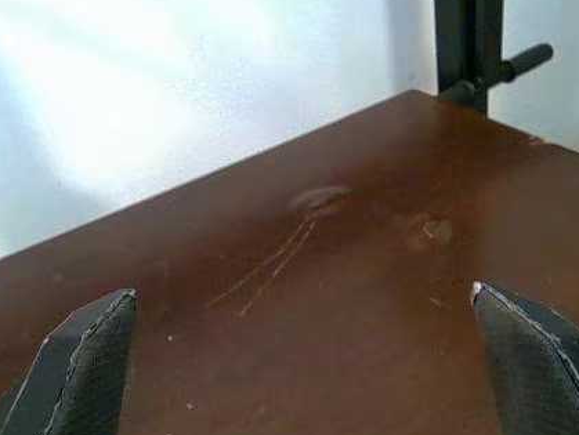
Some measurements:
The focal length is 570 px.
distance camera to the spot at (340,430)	24.5 centimeters
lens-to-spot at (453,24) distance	73.4 centimeters
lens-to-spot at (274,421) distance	25.6 centimeters
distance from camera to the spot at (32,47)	65.0 centimeters
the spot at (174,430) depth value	26.2 centimeters
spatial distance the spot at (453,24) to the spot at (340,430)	62.3 centimeters
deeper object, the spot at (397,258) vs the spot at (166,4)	the spot at (166,4)
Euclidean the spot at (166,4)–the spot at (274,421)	59.1 centimeters
